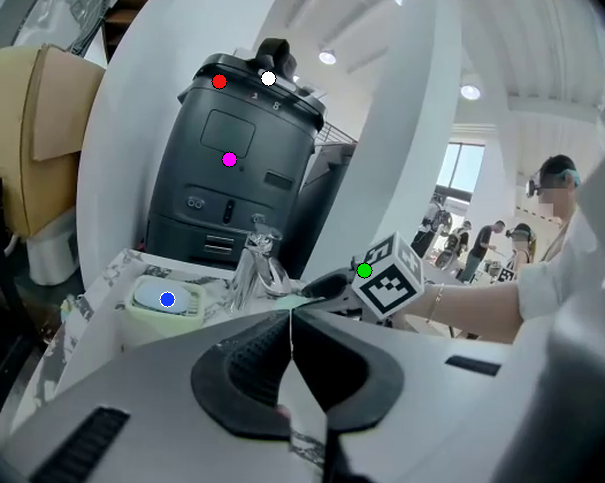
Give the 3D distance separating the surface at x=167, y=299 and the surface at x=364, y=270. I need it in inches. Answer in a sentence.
The real-world distance between the surface at x=167, y=299 and the surface at x=364, y=270 is approximately 11.2 in.
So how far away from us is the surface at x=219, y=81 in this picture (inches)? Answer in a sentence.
In camera coordinates, the surface at x=219, y=81 has a depth of 15.0 in.
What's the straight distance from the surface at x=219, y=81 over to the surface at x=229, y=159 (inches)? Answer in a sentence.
Measured point to point, the surface at x=219, y=81 and the surface at x=229, y=159 are 10.5 in apart.
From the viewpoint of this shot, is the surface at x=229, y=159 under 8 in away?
No
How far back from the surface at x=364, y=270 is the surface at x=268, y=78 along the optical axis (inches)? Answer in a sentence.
Seen from the camera, the surface at x=268, y=78 lies further off than the surface at x=364, y=270 by about 6.9 in.
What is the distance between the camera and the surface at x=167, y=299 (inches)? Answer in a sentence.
The distance between the camera and the surface at x=167, y=299 comes out to 8.5 in.
